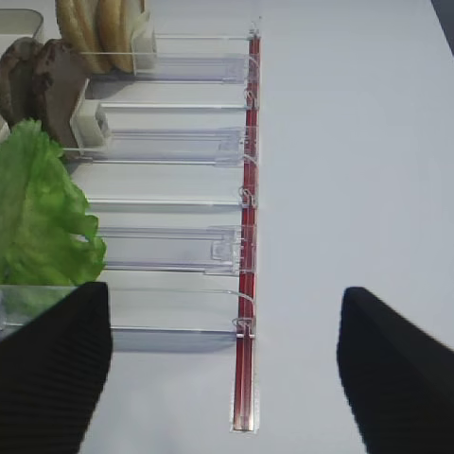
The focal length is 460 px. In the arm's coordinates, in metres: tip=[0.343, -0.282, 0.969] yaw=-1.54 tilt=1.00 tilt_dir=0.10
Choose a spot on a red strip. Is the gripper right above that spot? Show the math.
Red strip: pixel (246, 311)
Where the gripper would land: (257, 436)
Offset right in the picture ~ -0.006 m
Offset up in the picture ~ 0.076 m
Picture right, in the arm's axes = (cos(yaw), sin(yaw)) = (cos(-1.54), sin(-1.54)) = (0.031, -1.000)
Picture up, in the arm's axes = (-sin(yaw), cos(yaw)) = (1.000, 0.031)
Move = offset right * picture right + offset up * picture up = -0.006 * (0.031, -1.000) + 0.076 * (1.000, 0.031) = (0.076, 0.008) m
Goal = tip + move = (0.343, -0.282) + (0.076, 0.008) = (0.419, -0.274) m
Distance to move = sqrt(0.076**2 + 0.008**2) = 0.076 m
Lined up (within 0.02 m)? 0.076 >= 0.02, so no
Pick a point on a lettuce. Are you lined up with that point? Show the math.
Lettuce: pixel (26, 218)
Where the gripper would land: (257, 436)
Offset right in the picture ~ -0.136 m
Offset up in the picture ~ 0.111 m
Picture right, in the arm's axes = (cos(yaw), sin(yaw)) = (cos(-1.54), sin(-1.54)) = (0.031, -1.000)
Picture up, in the arm's axes = (-sin(yaw), cos(yaw)) = (1.000, 0.031)
Move = offset right * picture right + offset up * picture up = -0.136 * (0.031, -1.000) + 0.111 * (1.000, 0.031) = (0.107, 0.139) m
Goal = tip + move = (0.343, -0.282) + (0.107, 0.139) = (0.450, -0.143) m
Distance to move = sqrt(0.107**2 + 0.139**2) = 0.175 m
Lined up (within 0.02 m)? 0.175 >= 0.02, so no
